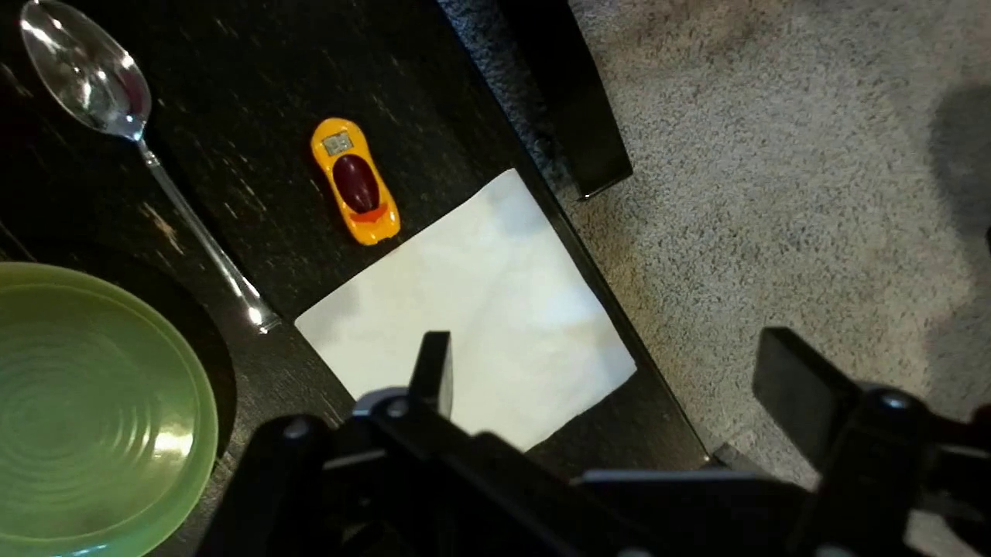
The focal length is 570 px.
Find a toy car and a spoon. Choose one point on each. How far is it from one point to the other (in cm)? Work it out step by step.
Toy car: pixel (356, 184), depth ≈ 31.8 cm
Spoon: pixel (161, 172), depth ≈ 30.9 cm
Gap across the image ≈ 10.4 cm
Depth gap = 31.8 - 30.9 = 0.9 cm
Straight-line distance = √(gap across the image² + depth gap²) = √(10.4² + 0.9²) = 10.4 cm
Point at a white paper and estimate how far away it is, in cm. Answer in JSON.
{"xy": [480, 309], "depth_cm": 36.6}
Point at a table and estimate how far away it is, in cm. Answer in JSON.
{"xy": [255, 70], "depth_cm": 31.6}
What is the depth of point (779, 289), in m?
0.874
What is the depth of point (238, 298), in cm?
33.3
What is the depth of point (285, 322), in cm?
34.1
